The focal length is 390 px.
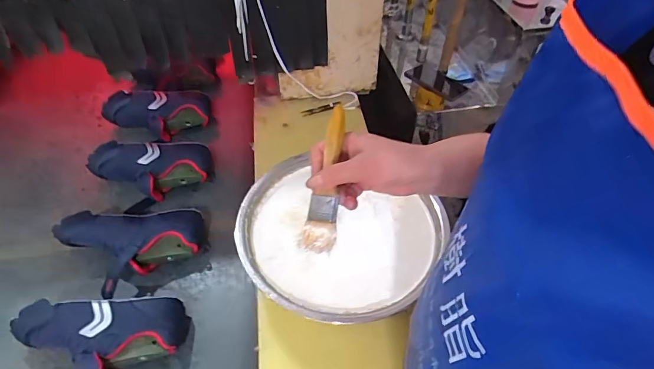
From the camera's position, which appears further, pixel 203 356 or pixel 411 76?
pixel 411 76

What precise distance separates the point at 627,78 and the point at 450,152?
0.846 ft

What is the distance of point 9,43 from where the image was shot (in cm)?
84.5

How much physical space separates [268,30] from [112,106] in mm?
449

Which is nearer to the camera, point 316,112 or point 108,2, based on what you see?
point 108,2

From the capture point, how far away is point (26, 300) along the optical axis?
71.2cm

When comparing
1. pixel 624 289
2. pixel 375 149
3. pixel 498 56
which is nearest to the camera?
pixel 624 289

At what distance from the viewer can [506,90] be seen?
106.7 cm

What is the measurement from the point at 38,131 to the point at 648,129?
126.1 centimetres

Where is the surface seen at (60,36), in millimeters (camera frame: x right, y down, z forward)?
(-587, -324, 858)

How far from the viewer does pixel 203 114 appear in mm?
1023

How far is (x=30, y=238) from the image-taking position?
79.4 cm

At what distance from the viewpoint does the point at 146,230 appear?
705mm

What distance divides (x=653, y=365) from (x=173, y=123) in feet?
3.371

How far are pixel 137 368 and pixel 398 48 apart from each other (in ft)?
3.815

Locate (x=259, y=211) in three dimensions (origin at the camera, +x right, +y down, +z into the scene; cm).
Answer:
(-11.8, 4.8, 68.3)

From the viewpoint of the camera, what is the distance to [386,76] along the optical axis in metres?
1.153

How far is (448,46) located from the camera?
1041 mm

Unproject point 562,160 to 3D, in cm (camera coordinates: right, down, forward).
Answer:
(11.2, -1.1, 18.5)

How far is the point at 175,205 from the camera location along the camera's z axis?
0.839 metres

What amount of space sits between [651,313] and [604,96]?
0.086 metres

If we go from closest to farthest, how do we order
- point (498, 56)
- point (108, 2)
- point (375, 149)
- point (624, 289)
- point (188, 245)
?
point (624, 289)
point (375, 149)
point (188, 245)
point (108, 2)
point (498, 56)

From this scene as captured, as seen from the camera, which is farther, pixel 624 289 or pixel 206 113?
pixel 206 113
